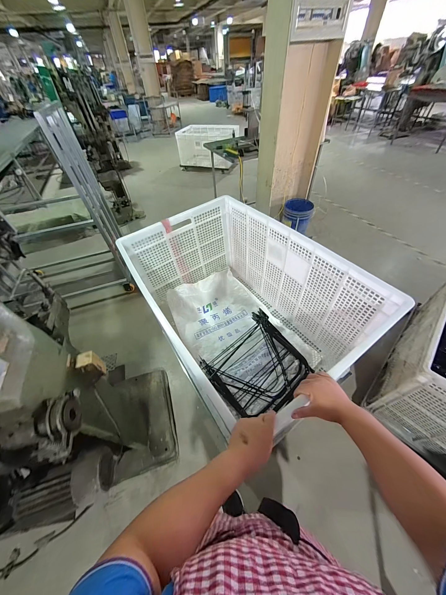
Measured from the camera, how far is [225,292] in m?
1.298

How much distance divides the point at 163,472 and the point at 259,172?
2301 millimetres

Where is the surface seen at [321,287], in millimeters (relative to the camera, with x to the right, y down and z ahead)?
(425, -42, 908)

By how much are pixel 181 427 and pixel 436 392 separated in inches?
45.51

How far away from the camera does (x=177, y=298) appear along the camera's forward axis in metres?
1.215

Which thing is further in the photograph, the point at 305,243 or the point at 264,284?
the point at 264,284

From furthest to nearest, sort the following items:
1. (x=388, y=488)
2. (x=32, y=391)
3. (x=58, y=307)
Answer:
(x=58, y=307)
(x=32, y=391)
(x=388, y=488)

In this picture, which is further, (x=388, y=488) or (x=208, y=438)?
(x=208, y=438)

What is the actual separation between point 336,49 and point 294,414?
2075 mm

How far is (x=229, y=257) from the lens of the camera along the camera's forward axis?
4.644ft

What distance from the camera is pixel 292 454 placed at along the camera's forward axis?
106.0 centimetres

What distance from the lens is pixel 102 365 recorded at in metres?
0.715

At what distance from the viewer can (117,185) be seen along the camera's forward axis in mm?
2236

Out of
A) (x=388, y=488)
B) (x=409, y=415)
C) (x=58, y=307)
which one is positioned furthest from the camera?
(x=409, y=415)

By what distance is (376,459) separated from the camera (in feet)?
1.196

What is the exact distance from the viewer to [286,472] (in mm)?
1027

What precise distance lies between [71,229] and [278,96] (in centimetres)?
171.9

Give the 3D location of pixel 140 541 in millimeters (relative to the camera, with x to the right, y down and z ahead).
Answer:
(-112, 335, 288)

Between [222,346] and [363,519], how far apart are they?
92.3 centimetres

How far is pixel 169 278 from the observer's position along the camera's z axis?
1.267 metres

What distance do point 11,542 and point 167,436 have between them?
0.717 meters

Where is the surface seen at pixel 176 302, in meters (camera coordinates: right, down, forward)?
(-0.268, 0.027, 1.200)
